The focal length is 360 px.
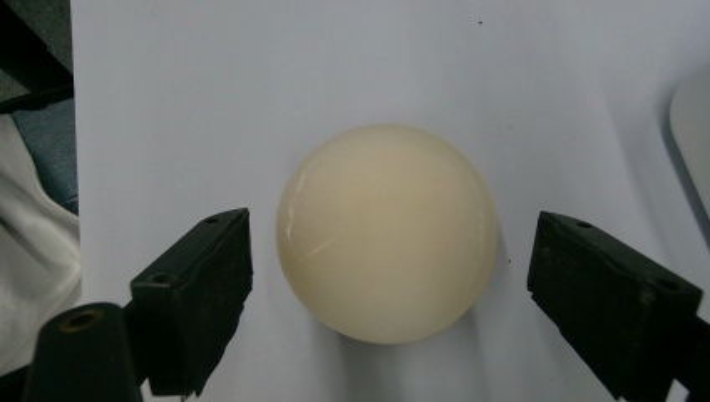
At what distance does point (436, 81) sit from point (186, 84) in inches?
4.00

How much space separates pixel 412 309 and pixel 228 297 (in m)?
0.05

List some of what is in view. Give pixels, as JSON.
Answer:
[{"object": "cream soap bar", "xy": [385, 231]}]

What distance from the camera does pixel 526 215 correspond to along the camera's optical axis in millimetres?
133

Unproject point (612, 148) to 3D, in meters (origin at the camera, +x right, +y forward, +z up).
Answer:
(0.097, 0.136, 0.020)

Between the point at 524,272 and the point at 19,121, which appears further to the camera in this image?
the point at 19,121

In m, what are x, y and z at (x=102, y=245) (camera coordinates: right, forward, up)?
(-0.096, 0.139, -0.017)

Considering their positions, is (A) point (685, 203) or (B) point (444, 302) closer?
(B) point (444, 302)

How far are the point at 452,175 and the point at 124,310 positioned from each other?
8.6 cm

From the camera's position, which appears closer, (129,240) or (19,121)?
(129,240)

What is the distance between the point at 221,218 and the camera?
8.9 cm

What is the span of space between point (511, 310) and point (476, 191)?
51 mm

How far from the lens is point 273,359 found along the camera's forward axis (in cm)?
12.9

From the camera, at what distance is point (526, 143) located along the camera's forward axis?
0.14m

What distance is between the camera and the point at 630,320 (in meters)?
0.07

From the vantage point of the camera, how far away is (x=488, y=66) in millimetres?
144

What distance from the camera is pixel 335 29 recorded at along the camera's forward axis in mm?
150

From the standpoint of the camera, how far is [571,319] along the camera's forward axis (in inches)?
3.19
